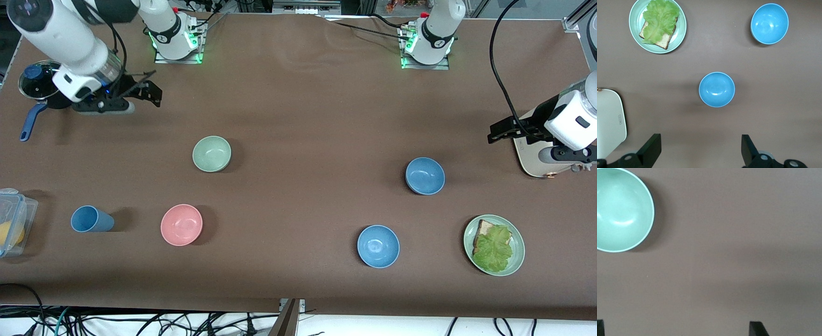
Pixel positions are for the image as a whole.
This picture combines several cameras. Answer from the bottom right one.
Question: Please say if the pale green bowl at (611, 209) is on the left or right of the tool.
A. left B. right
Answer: A

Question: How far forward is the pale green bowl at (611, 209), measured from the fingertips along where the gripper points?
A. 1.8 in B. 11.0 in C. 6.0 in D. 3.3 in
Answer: B

